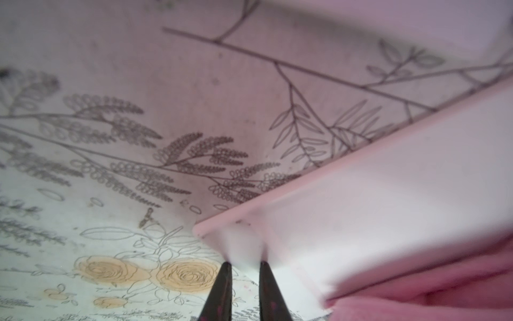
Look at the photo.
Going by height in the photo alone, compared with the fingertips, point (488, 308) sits lower.
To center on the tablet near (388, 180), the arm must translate right.
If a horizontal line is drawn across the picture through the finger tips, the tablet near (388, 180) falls above it.
